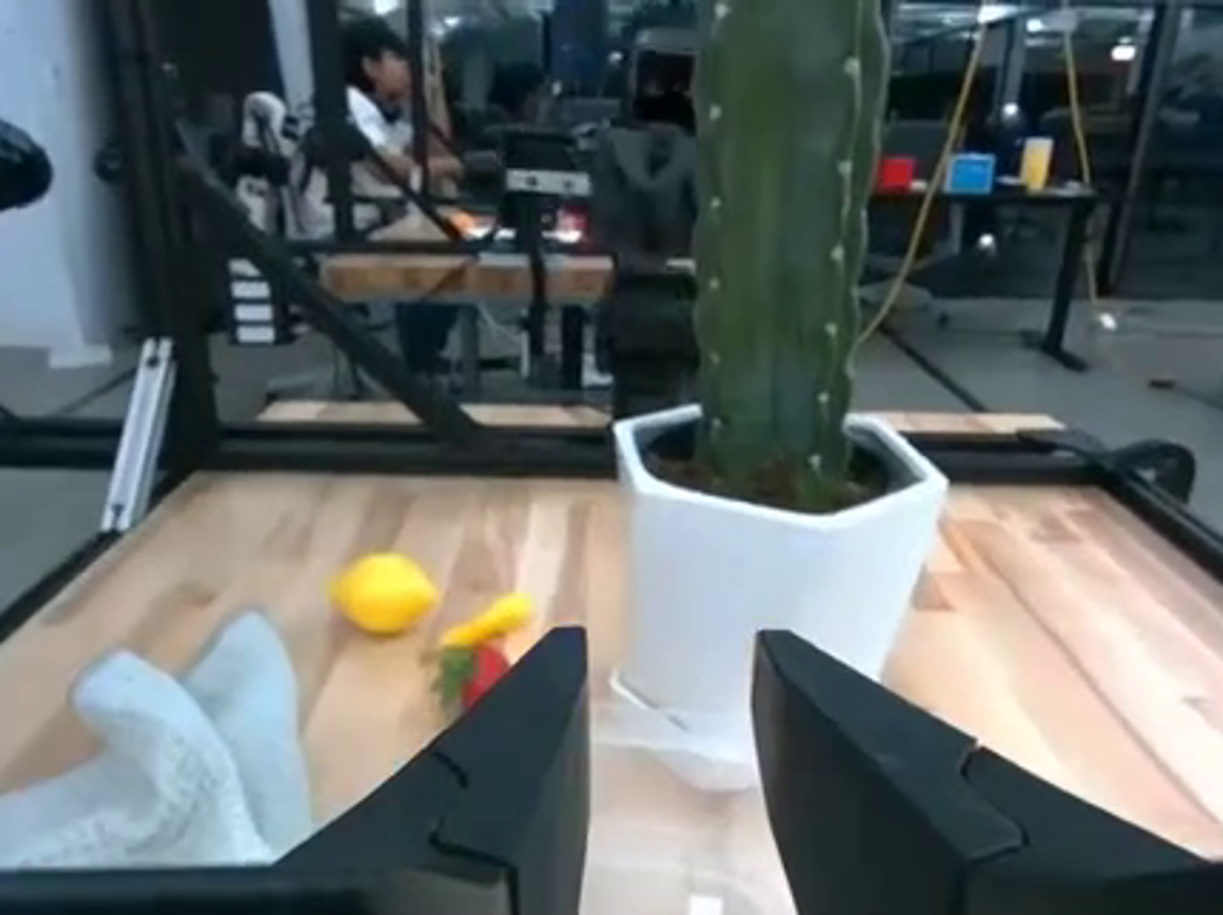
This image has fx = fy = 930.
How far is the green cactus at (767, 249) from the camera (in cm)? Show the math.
Physical span ≈ 6.4 cm
Edge pixels: (693, 244), (861, 256)
Apparent span = √((861 − 693)² + (256 − 244)²) = 168 px
Distance from the camera = focal length × physical span / apparent span = 930 × 6.4 / 168 = 35.4 cm
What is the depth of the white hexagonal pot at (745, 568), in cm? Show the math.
Physical span ≈ 11.5 cm
Edge pixels: (629, 595), (908, 603)
Apparent span = √((908 − 629)² + (603 − 595)²) = 279 px
Distance from the camera = focal length × physical span / apparent span = 930 × 11.5 / 279 = 38.3 cm
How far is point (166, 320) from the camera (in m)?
0.70
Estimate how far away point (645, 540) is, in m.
0.38
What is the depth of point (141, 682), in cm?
39.1
